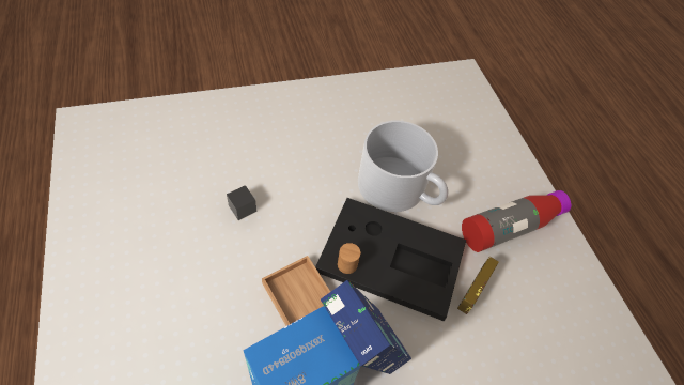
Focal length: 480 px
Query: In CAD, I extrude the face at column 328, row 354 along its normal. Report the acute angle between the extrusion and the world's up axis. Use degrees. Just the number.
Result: 0
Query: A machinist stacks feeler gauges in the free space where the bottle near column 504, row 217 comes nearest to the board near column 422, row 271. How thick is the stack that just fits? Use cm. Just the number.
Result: 0.5
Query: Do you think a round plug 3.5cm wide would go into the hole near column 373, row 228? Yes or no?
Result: no
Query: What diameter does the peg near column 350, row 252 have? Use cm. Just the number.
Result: 2.3
